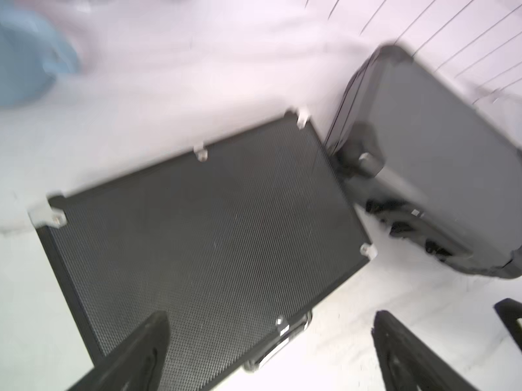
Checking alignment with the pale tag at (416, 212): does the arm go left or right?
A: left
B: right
B: right
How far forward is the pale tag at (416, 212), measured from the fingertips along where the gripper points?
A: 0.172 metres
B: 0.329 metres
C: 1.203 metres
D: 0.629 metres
A: 0.172 metres
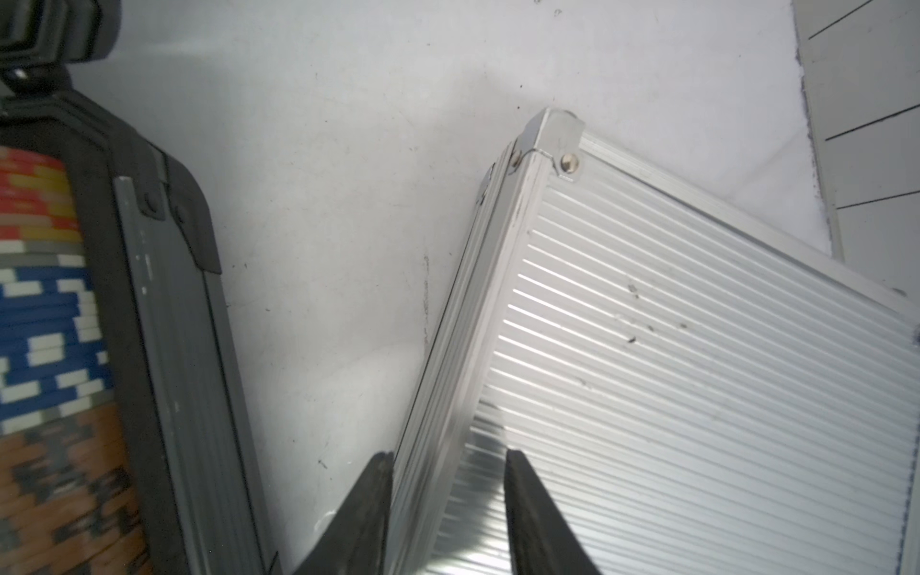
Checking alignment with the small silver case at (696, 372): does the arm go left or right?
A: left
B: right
B: right
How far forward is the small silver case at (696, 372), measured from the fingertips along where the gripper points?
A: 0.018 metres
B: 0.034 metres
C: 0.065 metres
B: 0.034 metres
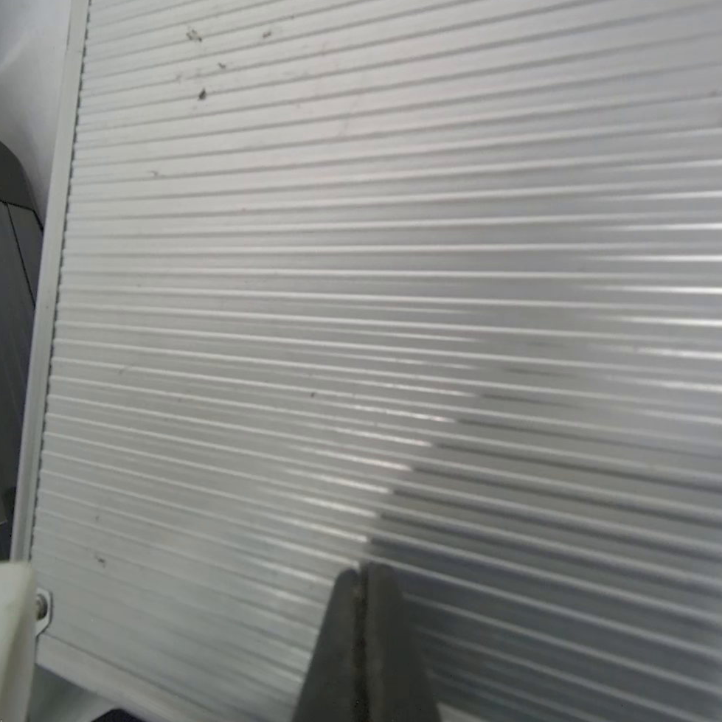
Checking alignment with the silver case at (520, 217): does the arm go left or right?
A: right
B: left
A: right
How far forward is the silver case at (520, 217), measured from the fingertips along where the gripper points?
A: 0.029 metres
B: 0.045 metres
A: 0.029 metres
